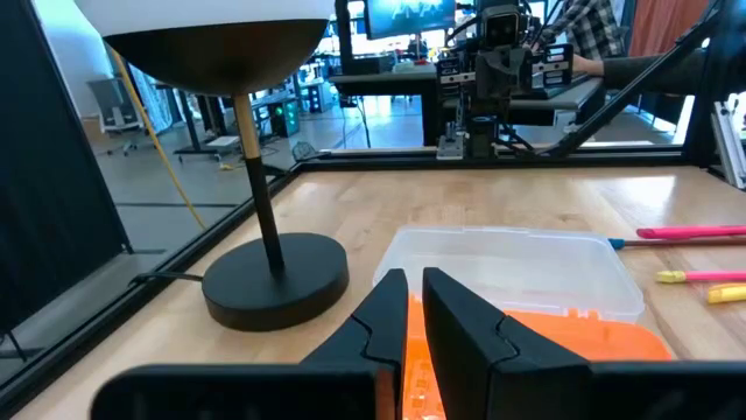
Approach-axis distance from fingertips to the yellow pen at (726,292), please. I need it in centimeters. The approach depth from the fingertips to the yellow pen at (726,292) is about 19.1cm.
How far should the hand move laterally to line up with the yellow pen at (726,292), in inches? Lining my fingers up with the yellow pen at (726,292) takes a sideways move of 11.7in to the right.
